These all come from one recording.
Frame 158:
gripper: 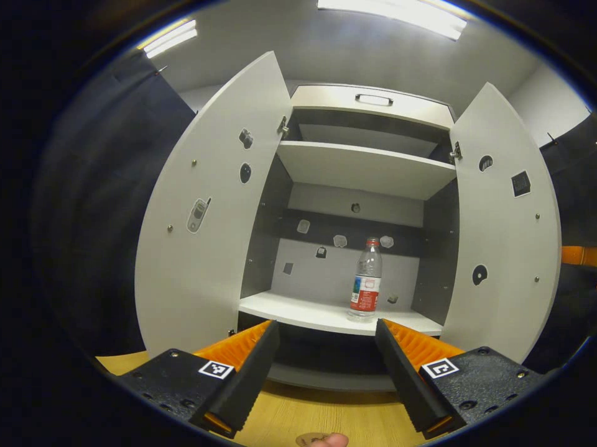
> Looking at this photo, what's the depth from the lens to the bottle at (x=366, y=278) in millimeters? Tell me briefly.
Roughly 409 millimetres from the viewpoint.
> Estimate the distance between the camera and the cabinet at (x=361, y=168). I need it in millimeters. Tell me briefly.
The cabinet at (x=361, y=168) sits about 517 millimetres away.
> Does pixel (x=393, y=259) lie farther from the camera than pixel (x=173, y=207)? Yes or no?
Yes
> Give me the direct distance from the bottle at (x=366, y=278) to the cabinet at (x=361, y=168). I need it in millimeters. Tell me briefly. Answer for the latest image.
I get 339 millimetres.
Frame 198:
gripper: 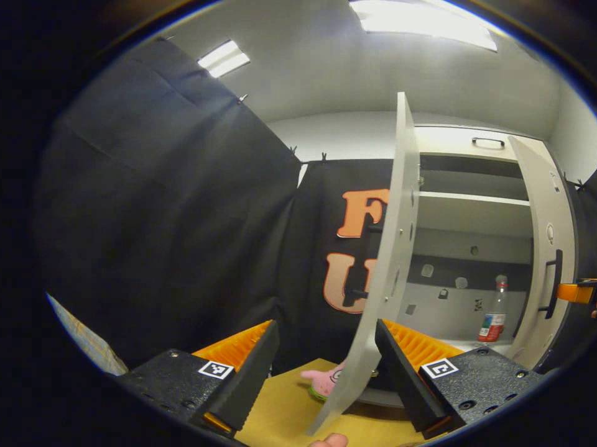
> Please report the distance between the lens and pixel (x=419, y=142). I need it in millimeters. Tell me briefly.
Maybe 491 millimetres.
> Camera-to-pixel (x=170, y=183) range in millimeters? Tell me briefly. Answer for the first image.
Around 200 millimetres.
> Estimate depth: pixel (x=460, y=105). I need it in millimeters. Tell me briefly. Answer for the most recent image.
Its depth is about 1126 millimetres.
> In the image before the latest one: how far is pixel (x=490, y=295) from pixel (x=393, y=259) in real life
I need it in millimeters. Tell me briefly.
Approximately 420 millimetres.
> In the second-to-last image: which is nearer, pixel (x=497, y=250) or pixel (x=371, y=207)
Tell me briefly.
Pixel (x=497, y=250) is the nearer one.
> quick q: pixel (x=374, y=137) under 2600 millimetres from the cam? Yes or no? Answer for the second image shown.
Yes
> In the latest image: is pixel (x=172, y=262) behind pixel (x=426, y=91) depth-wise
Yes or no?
No
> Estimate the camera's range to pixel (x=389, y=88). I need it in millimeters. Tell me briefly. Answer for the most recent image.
About 1476 millimetres from the camera.
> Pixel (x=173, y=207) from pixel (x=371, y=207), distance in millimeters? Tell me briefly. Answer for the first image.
Close to 604 millimetres.
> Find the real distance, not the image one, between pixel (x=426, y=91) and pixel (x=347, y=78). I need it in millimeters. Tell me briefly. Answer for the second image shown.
My estimate is 875 millimetres.
